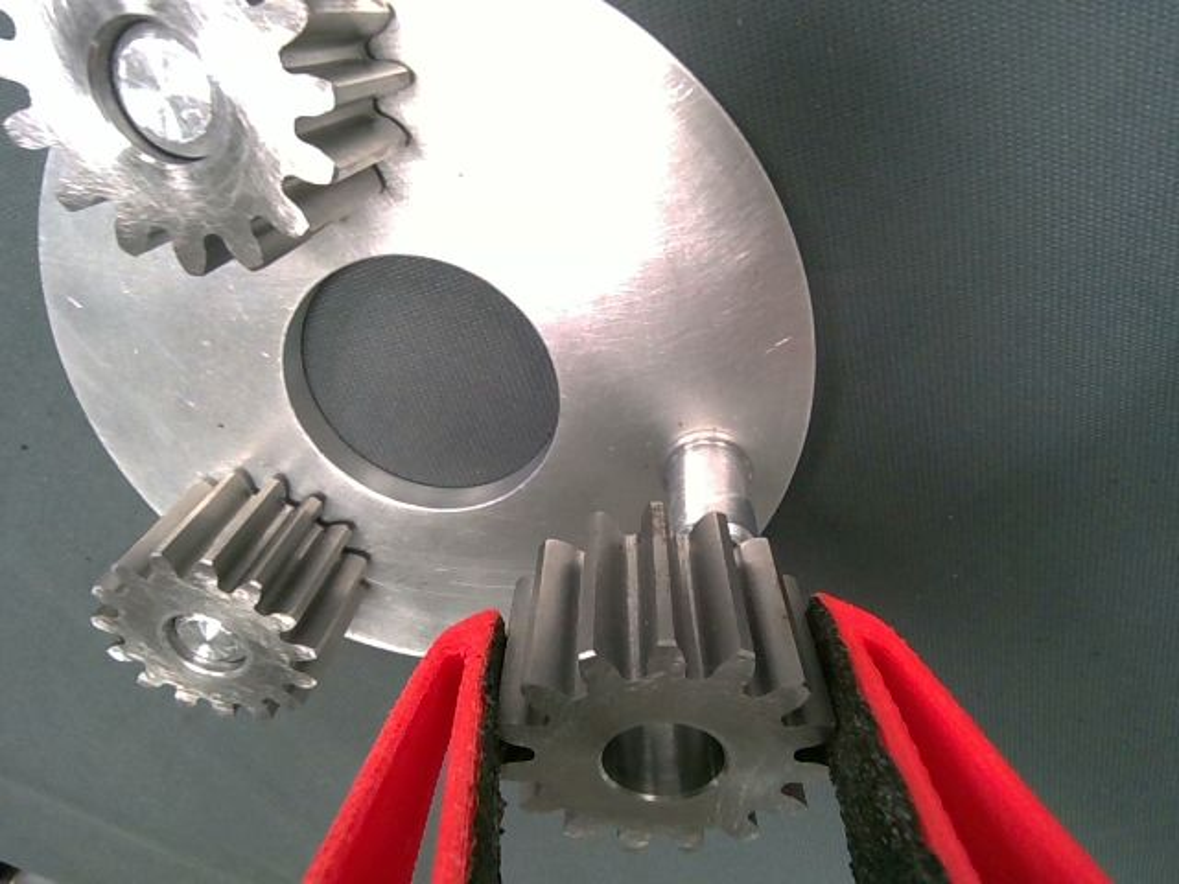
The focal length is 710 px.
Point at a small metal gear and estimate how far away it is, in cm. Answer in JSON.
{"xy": [234, 593], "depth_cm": 11.8}
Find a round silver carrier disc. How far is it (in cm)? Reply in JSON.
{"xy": [575, 174], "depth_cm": 10.4}
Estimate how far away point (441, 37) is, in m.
0.10
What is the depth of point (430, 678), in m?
0.08
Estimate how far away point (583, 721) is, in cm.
8.1
